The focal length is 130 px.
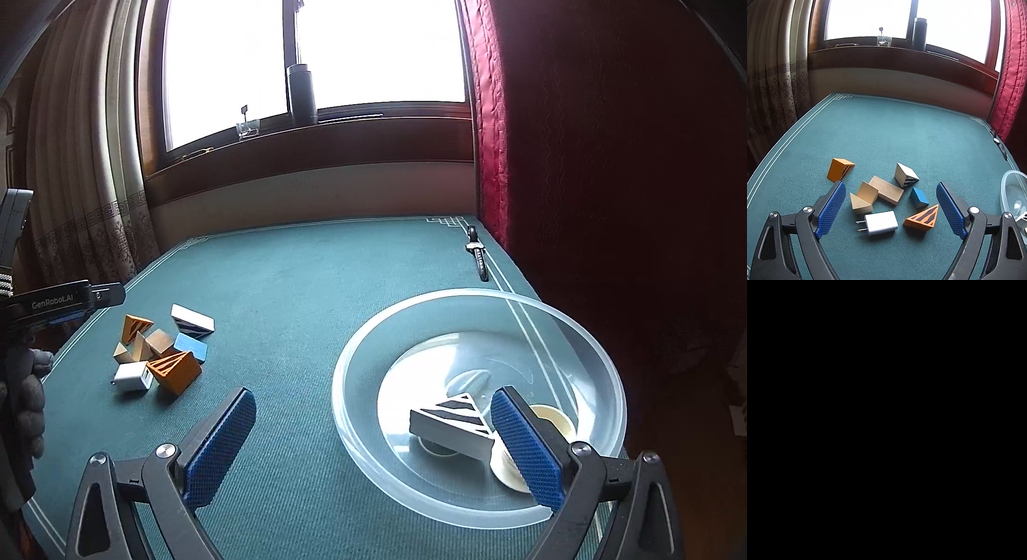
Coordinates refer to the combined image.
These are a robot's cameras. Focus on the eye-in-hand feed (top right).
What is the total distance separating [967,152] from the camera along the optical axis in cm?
33.4

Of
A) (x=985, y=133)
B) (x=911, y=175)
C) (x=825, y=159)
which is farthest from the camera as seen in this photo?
(x=985, y=133)

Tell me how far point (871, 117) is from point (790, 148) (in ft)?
0.866

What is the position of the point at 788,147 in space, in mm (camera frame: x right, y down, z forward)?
(-258, 16, 277)

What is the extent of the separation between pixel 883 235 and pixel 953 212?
0.140 meters

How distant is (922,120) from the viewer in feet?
1.451

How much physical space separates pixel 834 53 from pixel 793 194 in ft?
2.144

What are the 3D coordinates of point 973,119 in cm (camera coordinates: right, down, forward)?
(40.9, -10.1, 52.7)

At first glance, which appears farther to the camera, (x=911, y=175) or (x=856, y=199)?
(x=911, y=175)

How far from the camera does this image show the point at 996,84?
485 mm

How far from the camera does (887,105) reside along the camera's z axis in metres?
0.505

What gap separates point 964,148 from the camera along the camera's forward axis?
1.136ft

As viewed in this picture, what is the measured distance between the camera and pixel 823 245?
0.130m

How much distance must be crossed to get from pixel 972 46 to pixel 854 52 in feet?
2.230

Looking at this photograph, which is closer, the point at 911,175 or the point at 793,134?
the point at 911,175

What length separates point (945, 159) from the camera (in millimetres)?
303

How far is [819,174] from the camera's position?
233 mm
